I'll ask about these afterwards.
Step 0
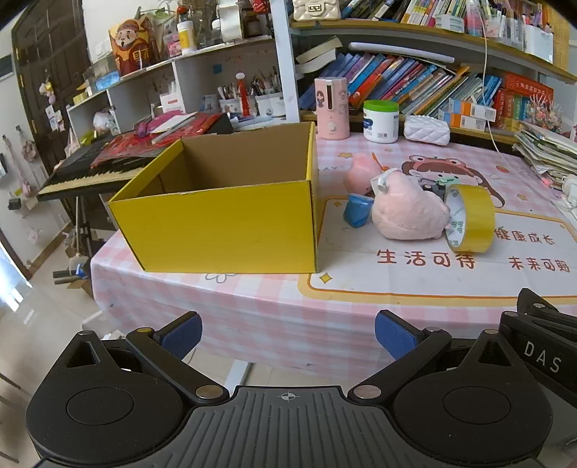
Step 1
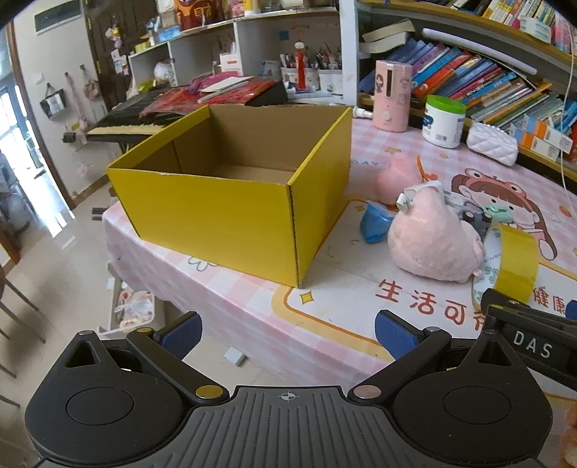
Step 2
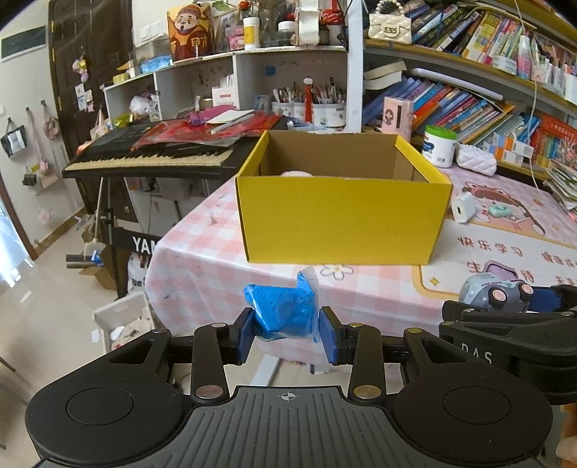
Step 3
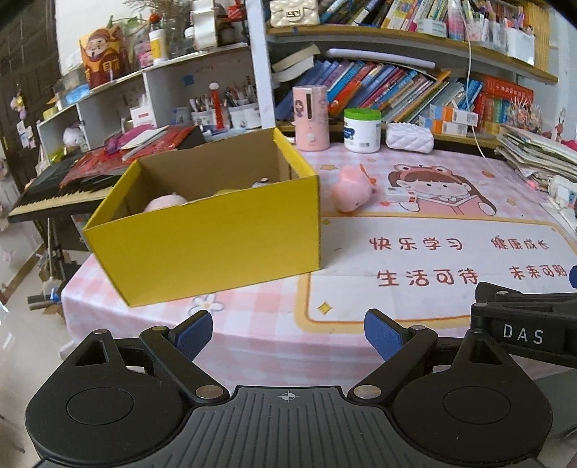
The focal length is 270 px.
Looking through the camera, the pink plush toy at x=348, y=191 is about 37.0 centimetres away.
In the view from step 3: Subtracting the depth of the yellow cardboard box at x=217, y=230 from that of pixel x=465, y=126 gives 35.3 centimetres.
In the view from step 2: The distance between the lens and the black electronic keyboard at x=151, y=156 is 69.9 centimetres.
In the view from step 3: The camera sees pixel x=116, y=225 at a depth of 21.2 centimetres.
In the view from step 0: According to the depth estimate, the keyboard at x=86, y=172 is 74.1 centimetres from the camera.
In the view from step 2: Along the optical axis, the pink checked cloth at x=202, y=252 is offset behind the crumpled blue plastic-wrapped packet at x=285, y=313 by 21.7 centimetres.
